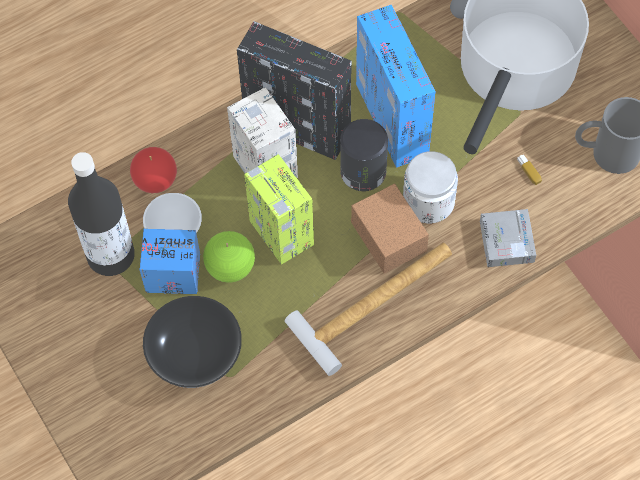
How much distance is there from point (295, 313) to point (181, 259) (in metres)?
0.19

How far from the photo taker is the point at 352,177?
2487 mm

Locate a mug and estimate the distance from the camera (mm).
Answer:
(614, 146), 2463 mm

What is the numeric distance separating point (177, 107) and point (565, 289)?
98.0cm

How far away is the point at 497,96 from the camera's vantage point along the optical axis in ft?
8.05

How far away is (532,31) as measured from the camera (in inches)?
104.25

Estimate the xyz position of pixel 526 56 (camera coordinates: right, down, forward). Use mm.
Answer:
(344, -305, 2626)

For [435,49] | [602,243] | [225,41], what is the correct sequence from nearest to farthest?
[435,49] → [602,243] → [225,41]

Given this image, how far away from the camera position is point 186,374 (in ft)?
7.83

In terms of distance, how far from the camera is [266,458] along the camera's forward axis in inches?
128.72

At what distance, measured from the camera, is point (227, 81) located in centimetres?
367.2

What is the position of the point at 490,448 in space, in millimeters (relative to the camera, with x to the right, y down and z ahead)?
(354, 432, 3273)

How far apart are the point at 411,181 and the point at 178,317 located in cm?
41.3

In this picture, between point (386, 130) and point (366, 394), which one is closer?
point (386, 130)

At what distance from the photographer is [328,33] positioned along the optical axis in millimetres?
3727

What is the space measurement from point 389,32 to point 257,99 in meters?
0.23

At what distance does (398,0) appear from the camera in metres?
3.77

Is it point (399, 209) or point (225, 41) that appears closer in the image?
point (399, 209)
